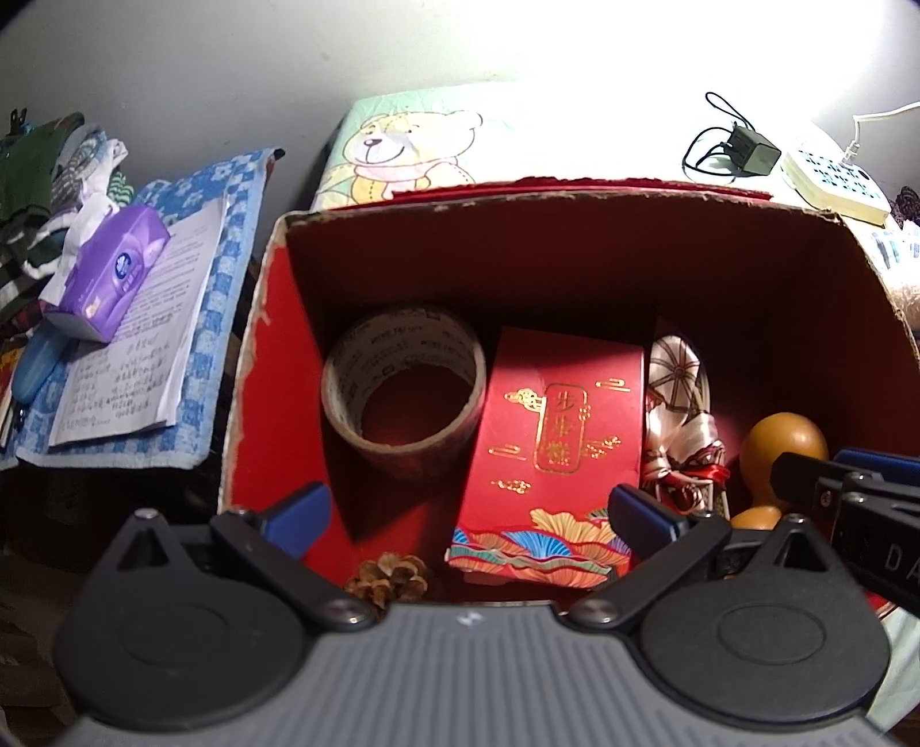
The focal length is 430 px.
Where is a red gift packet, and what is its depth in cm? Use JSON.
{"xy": [558, 437], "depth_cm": 19.9}
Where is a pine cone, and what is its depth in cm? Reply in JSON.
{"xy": [391, 578], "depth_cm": 18.0}
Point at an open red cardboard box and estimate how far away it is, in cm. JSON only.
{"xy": [564, 199], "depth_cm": 16.2}
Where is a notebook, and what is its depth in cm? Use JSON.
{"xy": [138, 334], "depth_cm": 32.3}
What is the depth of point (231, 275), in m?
0.36
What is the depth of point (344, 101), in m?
0.48
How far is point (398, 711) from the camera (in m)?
0.04
